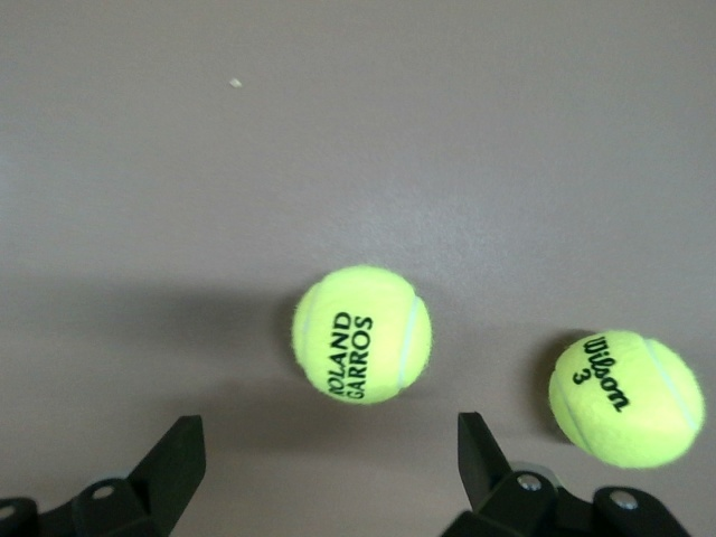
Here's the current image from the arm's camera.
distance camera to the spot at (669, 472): 25cm
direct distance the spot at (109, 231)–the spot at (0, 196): 6cm
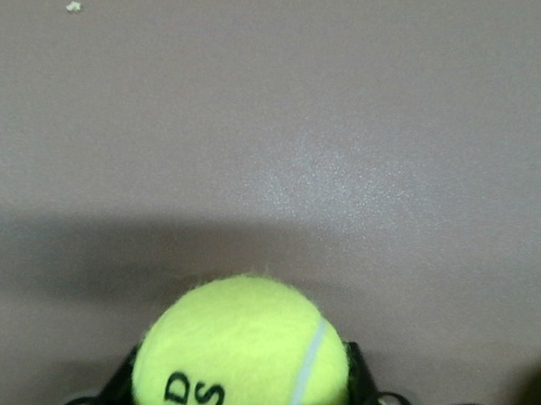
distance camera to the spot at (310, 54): 17cm
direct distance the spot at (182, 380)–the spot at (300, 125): 10cm
